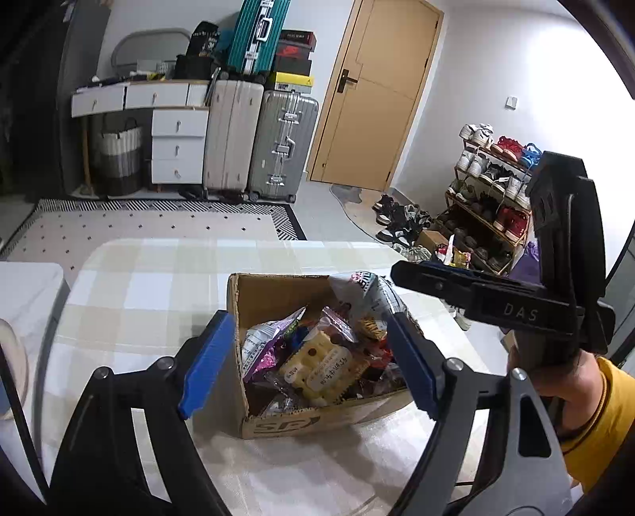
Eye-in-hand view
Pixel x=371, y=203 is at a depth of 2214 mm.
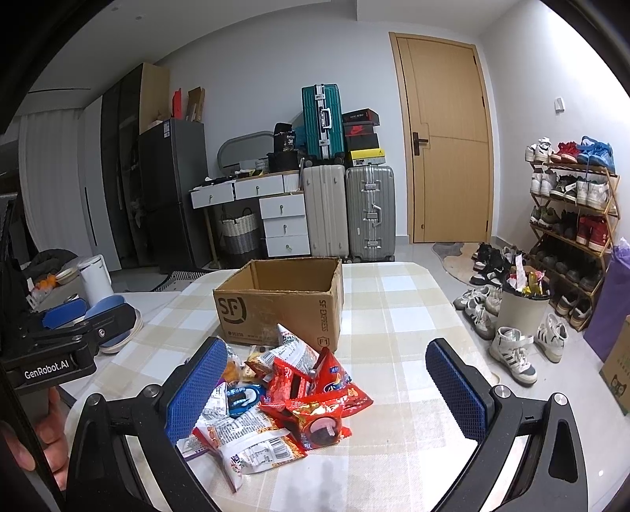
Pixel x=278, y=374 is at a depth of 276 mm.
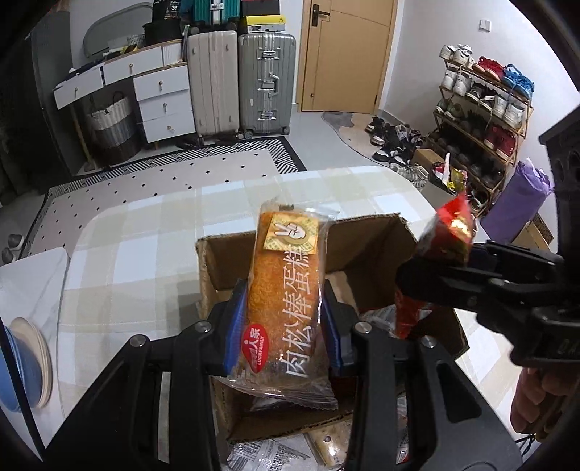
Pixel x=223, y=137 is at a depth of 1381 mm.
